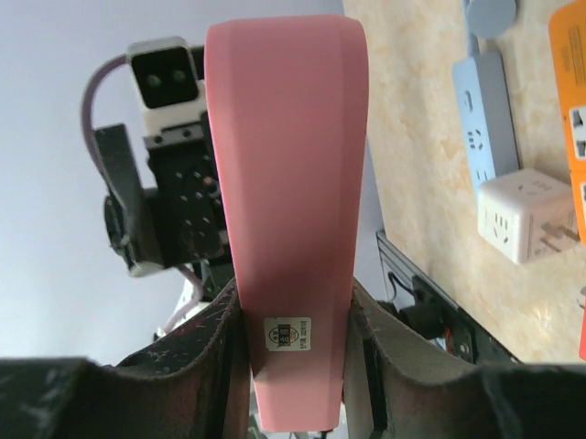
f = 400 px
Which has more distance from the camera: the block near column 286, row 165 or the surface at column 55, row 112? The farther one is the surface at column 55, row 112.
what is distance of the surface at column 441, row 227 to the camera 56.3 cm or so.
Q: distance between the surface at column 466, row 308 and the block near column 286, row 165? Roughly 55.1 cm.
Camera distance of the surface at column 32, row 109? Somewhere near 75.5 cm.
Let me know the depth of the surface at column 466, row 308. It's roughly 55.5 cm from the lens.
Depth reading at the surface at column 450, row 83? The surface at column 450, row 83 sits about 43.3 cm away.
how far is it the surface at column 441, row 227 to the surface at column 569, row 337 My estimate is 23.6 cm.
